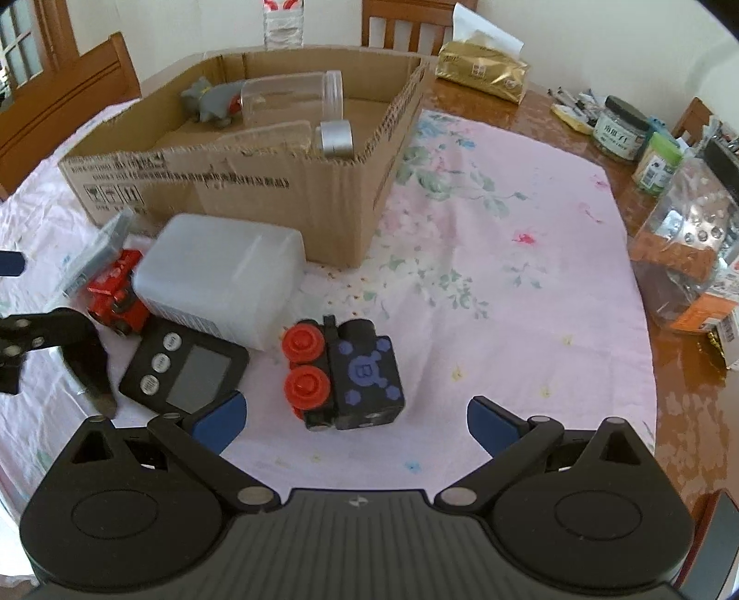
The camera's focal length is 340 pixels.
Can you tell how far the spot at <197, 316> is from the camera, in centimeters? Looking through the camera, the spot at <197, 316> is about 15.7cm away.
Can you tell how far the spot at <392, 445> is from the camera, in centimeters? Looking through the camera, the spot at <392, 445> is about 15.5cm away.
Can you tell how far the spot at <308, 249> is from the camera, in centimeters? Looking through the camera, the spot at <308, 249> is about 19.4cm away.
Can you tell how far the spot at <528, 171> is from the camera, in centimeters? Looking through the camera, the spot at <528, 171> is about 28.2cm away.
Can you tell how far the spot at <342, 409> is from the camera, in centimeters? Looking through the camera, the spot at <342, 409> is about 13.7cm away.
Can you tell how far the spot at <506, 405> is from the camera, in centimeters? Looking through the camera, the spot at <506, 405> is about 16.6cm away.
